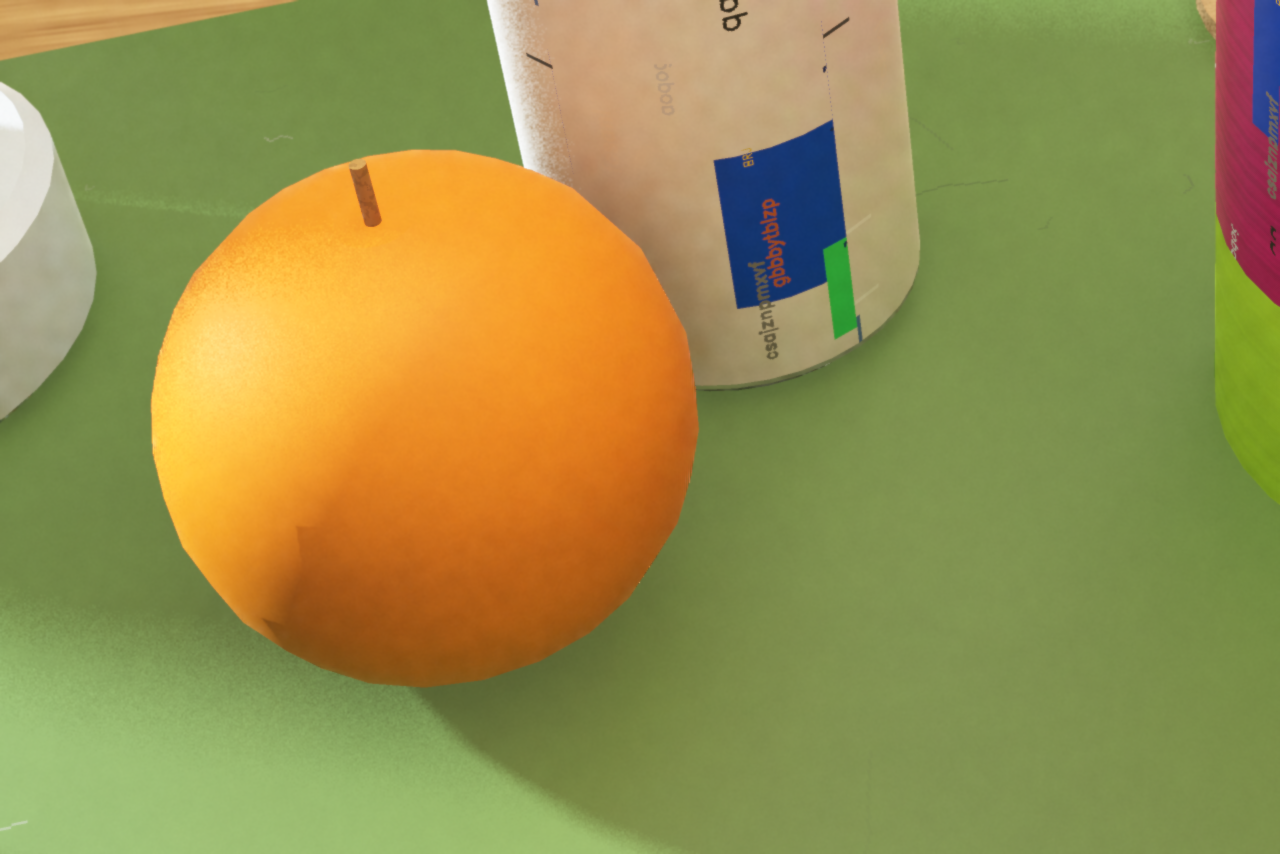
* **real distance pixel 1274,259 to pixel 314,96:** 22.6 cm.
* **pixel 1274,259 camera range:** 36.8 cm.
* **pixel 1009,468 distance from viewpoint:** 41.3 cm.
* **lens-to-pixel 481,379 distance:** 34.7 cm.
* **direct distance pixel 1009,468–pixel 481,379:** 10.6 cm.
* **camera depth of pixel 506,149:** 49.9 cm.
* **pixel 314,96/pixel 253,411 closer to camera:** Pixel 253,411.
